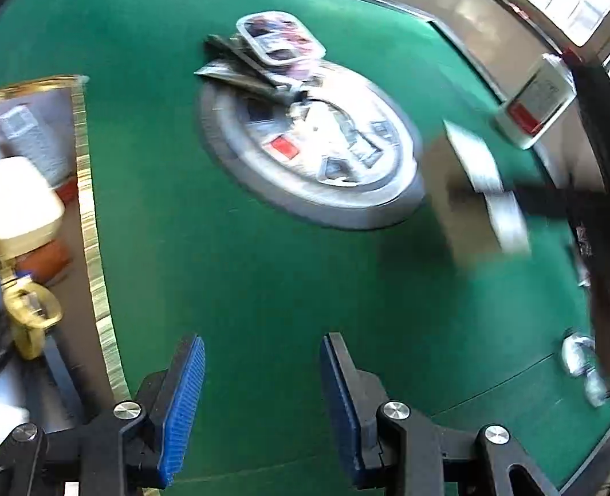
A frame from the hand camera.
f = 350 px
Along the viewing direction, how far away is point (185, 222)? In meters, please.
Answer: 0.225
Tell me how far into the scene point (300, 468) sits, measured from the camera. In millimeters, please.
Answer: 178
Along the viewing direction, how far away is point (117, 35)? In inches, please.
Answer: 11.7
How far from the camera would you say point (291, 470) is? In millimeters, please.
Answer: 175
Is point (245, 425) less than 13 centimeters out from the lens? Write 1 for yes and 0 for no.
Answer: 0
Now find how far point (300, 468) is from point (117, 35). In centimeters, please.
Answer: 43.5
